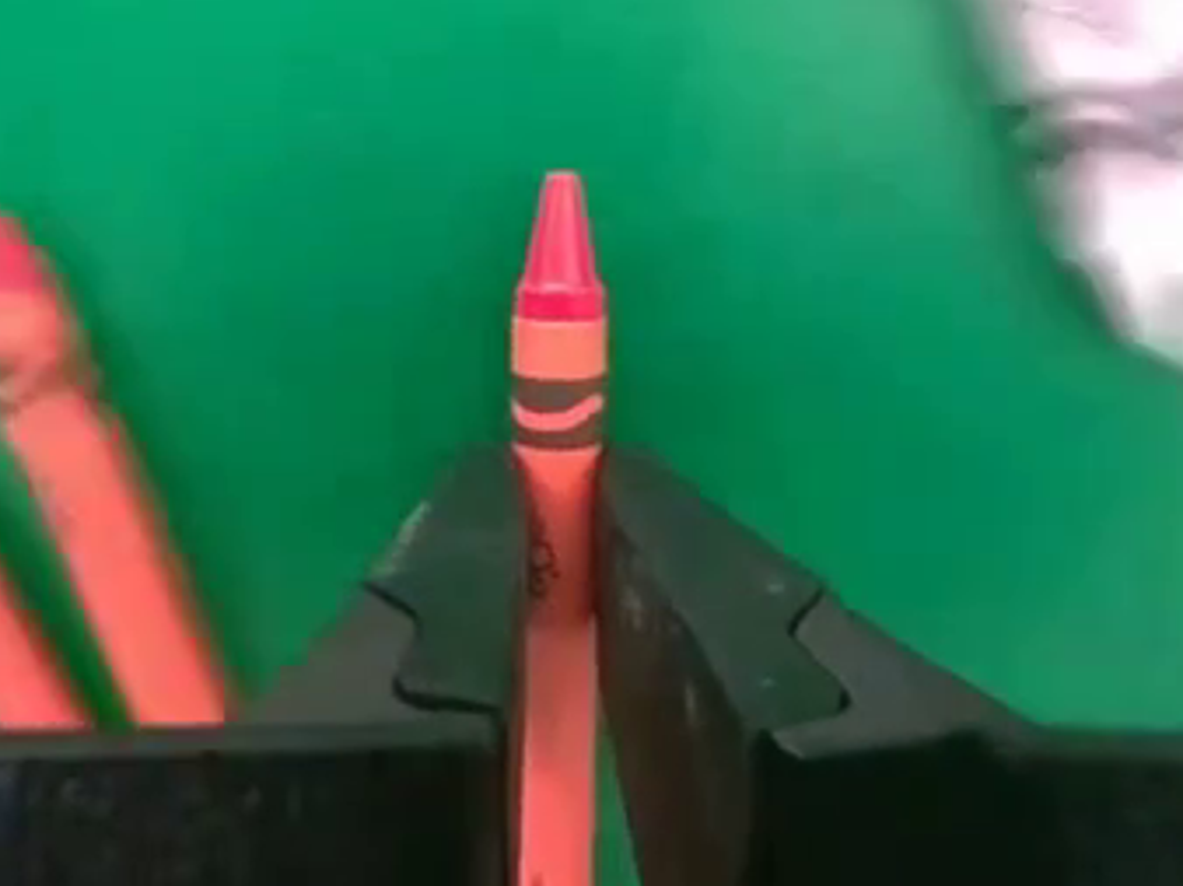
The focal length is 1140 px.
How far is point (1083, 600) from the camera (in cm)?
11.3
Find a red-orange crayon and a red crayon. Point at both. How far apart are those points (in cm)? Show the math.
Red-orange crayon: at (8, 306), depth ≈ 11.0 cm
Red crayon: at (561, 288), depth ≈ 9.9 cm
Offset across the image ≈ 5.3 cm
Depth offset = 11.0 - 9.9 = 1.1 cm
Total distance = √(offset across the image² + depth offset²) = √(5.3² + 1.1²) = 5.4 cm
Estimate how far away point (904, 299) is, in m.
0.109
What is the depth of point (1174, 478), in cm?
11.0
